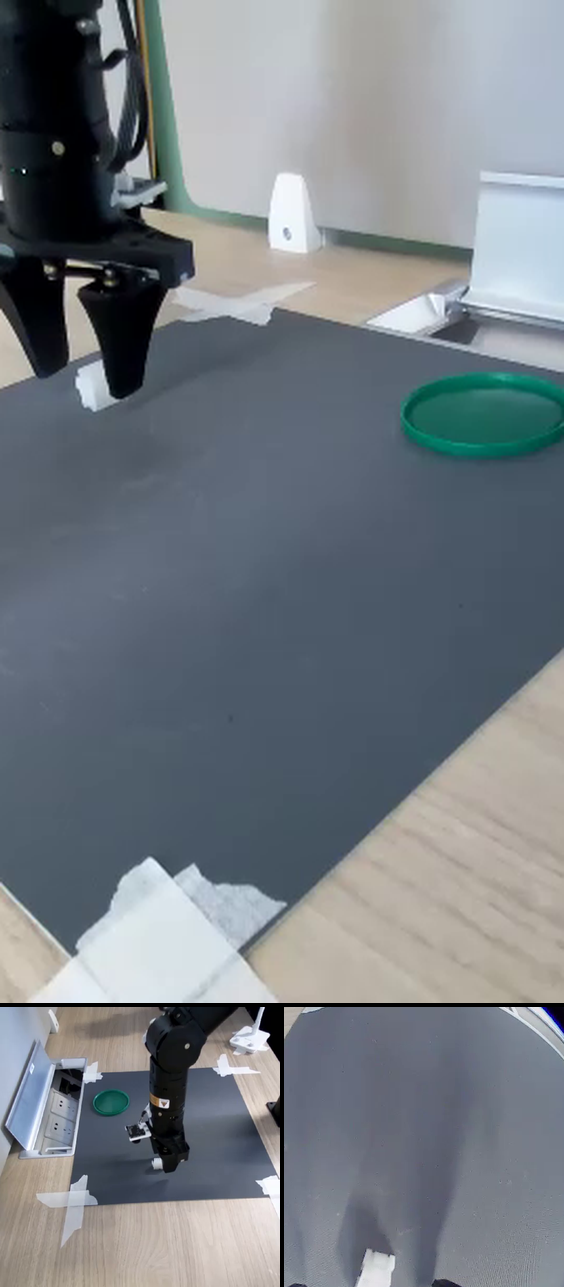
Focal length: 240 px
Q1. Guess how far the white terminal seen at (372, 1285) is from the lens. I need it in mm. Number only.
A1. 80

Q2. depth of pixel (370, 1144)
I need it in mm. Number only.
A2. 92

Q3. Give me the depth of pixel (515, 1051). I need it in mm. Number only.
A3. 110

Q4. So how far away from us is pixel (348, 1202) in this picture (mm)? Number only.
A4. 88

Q5. the depth at pixel (535, 1195) (mm)? Number only.
A5. 100

Q6. Find the distance between pixel (515, 1051) and the white terminal seen at (372, 1285). I need it in mm. Number only.
A6. 143

